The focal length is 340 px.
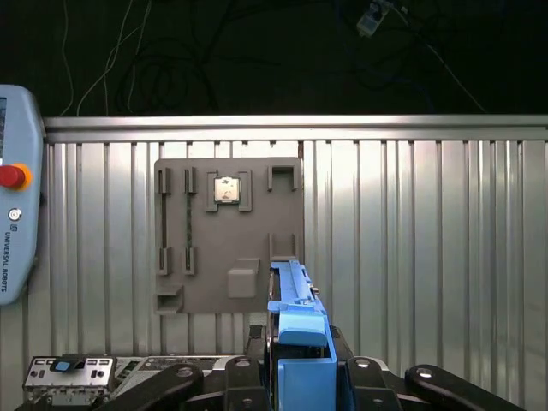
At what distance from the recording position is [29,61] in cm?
130.1

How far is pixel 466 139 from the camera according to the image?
48.4 cm

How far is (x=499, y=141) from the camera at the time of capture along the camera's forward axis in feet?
1.595

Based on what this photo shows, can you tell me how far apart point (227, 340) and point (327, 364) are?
0.395 m

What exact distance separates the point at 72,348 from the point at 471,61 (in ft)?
5.117

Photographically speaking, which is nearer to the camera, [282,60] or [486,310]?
[486,310]

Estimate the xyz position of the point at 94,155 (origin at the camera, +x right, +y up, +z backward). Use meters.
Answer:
(-0.256, 0.078, -0.479)

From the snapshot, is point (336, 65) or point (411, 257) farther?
point (336, 65)

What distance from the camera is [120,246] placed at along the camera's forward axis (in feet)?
1.574

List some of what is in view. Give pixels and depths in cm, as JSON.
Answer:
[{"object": "grey fixture plate", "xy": [227, 257], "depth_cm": 47.2}, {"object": "disk", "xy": [289, 287], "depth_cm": 18.4}]

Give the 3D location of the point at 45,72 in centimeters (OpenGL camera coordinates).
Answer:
(-88.8, 53.5, -130.1)

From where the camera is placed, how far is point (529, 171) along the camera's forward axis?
48.7cm

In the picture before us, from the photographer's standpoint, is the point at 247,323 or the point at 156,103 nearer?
the point at 247,323

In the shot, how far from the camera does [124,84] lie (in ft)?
4.262

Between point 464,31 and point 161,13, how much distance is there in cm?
118.1

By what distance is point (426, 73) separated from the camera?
1.311 metres

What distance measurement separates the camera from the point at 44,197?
0.477 metres

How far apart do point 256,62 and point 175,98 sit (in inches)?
13.42
